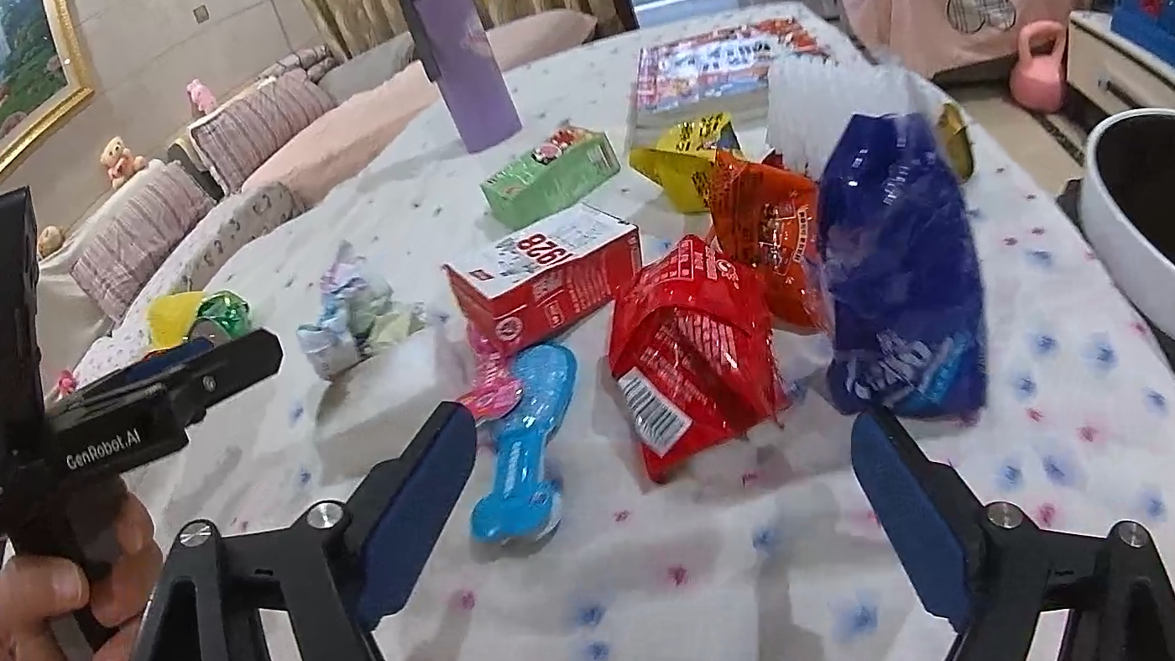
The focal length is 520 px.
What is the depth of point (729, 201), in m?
0.22
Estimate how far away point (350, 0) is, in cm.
207.0
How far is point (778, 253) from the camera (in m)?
0.21
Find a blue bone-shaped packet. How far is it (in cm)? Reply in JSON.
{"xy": [524, 446], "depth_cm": 18.2}
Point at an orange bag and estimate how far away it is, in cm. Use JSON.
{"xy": [768, 228], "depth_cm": 21.6}
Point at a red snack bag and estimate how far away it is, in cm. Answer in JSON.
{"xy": [692, 354], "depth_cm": 16.9}
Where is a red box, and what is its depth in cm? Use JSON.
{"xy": [550, 278], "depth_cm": 22.5}
